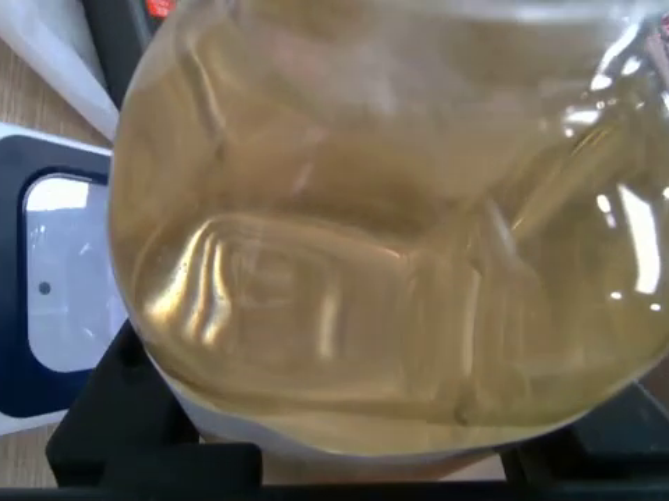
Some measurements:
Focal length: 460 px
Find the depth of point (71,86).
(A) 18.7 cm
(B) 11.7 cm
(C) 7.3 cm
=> A
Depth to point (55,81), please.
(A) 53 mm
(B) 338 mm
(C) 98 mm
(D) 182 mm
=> D
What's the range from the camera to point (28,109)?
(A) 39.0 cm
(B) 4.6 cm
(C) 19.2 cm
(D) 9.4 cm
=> C
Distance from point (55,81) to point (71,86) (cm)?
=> 0.7 cm
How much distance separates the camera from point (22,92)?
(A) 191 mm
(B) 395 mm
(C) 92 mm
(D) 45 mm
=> A
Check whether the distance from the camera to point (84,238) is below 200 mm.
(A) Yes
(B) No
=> A
